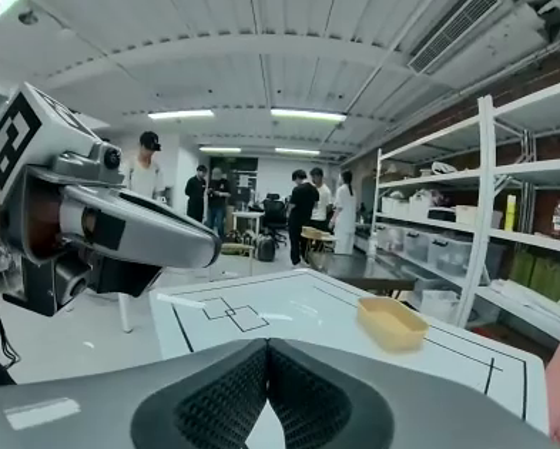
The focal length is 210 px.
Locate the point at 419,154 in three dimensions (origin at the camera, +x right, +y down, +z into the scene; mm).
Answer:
(1927, -961, 2621)

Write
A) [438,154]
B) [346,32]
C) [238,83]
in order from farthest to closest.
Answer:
[238,83] → [438,154] → [346,32]

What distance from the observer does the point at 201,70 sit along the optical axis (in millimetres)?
2704

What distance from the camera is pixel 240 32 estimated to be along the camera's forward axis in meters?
1.95

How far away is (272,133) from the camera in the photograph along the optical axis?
5505 mm

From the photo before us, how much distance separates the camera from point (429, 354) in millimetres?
366

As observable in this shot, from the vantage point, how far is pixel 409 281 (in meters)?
1.24

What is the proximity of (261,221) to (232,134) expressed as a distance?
2602mm

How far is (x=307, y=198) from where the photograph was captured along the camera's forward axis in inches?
132.22

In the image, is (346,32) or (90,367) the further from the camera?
(346,32)

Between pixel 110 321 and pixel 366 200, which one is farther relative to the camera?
pixel 366 200

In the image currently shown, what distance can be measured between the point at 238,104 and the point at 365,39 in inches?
107.81

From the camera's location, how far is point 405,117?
361.5cm

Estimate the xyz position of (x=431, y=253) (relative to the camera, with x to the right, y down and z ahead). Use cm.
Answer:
(141.5, 26.2, 178.6)

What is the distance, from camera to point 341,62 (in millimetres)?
2418

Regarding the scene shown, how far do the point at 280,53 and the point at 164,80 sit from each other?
2096 mm

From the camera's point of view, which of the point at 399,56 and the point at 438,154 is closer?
the point at 399,56

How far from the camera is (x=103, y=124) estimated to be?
4285mm

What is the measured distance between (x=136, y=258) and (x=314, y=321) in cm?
46.6

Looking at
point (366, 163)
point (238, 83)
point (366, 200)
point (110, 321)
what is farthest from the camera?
point (366, 163)

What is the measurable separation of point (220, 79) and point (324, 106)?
198.4 centimetres

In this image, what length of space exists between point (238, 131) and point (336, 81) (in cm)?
330.6

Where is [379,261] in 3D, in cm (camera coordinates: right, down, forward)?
(84.1, 31.0, 171.6)
